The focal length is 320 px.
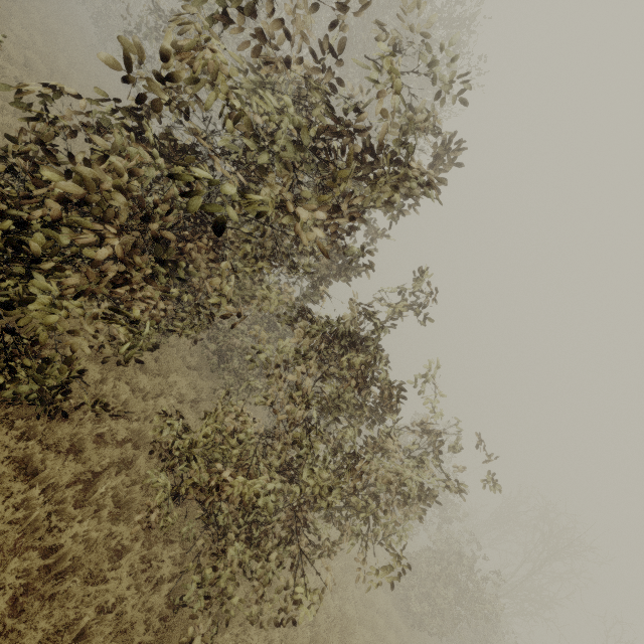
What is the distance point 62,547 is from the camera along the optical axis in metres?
4.12

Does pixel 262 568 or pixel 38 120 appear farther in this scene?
pixel 262 568

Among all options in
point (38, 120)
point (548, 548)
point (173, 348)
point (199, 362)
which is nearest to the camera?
point (38, 120)

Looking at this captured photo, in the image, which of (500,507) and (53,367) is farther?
(500,507)

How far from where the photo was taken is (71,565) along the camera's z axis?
4266mm

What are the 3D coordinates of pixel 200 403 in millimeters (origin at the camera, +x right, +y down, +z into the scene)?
(-3542, 2366, 9406)

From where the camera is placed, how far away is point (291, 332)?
10.8 m

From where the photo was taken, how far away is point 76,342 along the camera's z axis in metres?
3.36

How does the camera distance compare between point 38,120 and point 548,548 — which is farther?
point 548,548

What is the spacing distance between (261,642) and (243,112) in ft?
28.6

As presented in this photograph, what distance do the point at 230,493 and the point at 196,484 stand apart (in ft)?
1.63

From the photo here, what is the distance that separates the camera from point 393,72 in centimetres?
238

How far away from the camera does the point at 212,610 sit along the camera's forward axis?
226 inches

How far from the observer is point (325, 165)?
3.36 metres

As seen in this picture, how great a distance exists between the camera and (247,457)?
4.70 meters

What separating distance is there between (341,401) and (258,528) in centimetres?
248

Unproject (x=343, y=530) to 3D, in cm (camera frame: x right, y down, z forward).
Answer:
(39, 375, 579)

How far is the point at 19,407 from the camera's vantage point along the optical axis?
4762 millimetres

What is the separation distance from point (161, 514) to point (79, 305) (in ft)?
9.77

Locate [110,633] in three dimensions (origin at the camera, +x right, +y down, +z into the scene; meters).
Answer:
(-2.83, 4.16, 4.30)

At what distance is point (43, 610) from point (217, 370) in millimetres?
7224

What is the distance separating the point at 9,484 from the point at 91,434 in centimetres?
179

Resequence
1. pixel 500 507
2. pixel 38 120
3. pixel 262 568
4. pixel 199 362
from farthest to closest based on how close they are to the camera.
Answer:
pixel 500 507 > pixel 199 362 > pixel 262 568 > pixel 38 120
